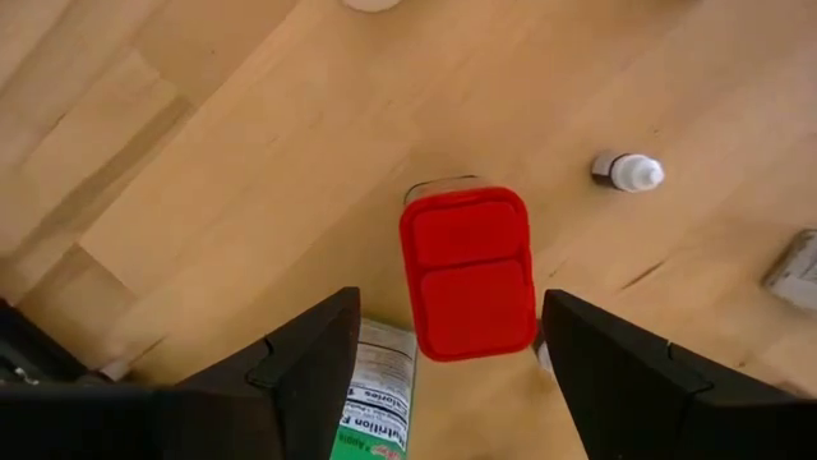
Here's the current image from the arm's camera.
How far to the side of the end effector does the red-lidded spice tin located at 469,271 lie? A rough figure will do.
1 cm to the right.
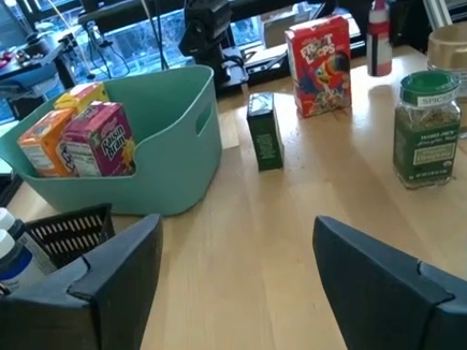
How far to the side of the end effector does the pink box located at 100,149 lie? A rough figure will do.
13 cm to the left.
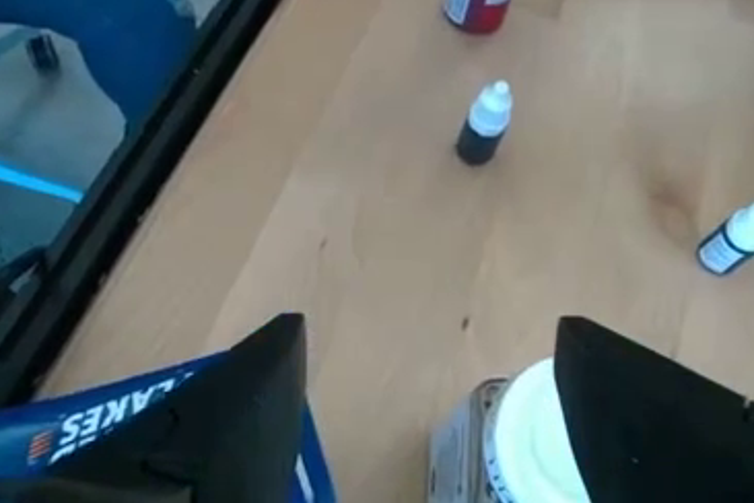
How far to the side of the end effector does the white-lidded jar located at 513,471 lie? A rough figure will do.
2 cm to the right.
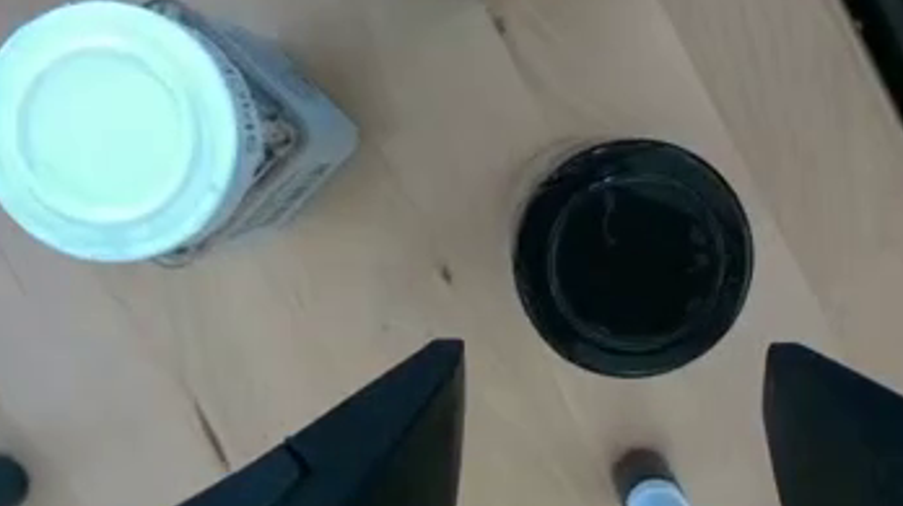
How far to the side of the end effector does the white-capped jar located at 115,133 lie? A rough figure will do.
8 cm to the left.
